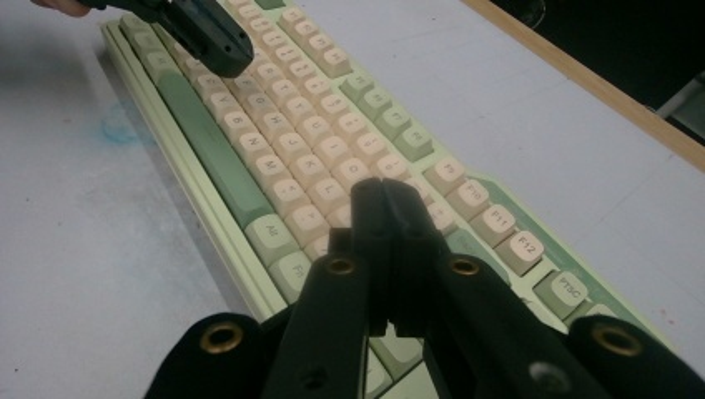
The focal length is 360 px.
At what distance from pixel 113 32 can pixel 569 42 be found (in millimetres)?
1871

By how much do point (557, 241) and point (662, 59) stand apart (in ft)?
5.302

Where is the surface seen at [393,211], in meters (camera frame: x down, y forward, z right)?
(0.003, 0.091, 0.010)

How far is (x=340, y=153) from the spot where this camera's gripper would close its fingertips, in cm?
9.7

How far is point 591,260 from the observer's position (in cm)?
23.6

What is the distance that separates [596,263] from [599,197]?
2.64 inches

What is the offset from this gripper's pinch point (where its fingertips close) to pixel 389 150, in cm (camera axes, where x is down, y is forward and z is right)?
(-3.5, 10.3, 1.4)

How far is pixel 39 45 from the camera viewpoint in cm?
25.2

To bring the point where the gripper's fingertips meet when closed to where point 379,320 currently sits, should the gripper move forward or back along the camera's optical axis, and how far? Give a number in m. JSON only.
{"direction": "back", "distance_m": 0.030}

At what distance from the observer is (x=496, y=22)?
44.6cm

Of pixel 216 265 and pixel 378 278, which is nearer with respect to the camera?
pixel 378 278

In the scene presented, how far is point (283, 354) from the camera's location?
0.172ft

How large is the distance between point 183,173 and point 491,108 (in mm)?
256

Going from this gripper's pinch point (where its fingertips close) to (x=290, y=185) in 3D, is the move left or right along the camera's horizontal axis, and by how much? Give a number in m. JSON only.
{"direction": "left", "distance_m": 0.040}

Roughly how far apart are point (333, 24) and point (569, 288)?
0.997 feet

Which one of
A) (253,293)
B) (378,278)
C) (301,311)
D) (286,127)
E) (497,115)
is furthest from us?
(497,115)

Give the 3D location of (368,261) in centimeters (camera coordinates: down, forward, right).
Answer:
(1.4, 8.1, 0.4)

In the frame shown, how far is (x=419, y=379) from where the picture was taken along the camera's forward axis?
0.146 meters

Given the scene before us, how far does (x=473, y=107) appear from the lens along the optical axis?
313mm

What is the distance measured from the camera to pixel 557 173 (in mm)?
282

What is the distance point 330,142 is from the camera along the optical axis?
0.678ft

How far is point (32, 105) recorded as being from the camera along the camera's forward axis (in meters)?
0.220

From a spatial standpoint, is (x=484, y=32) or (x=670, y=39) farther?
(x=670, y=39)

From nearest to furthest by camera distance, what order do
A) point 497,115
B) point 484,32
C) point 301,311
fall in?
point 301,311 → point 497,115 → point 484,32

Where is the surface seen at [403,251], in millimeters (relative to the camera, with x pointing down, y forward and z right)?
(12, 79, 11)

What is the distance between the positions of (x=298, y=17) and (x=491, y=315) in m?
0.269

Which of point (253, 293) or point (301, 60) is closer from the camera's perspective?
point (253, 293)
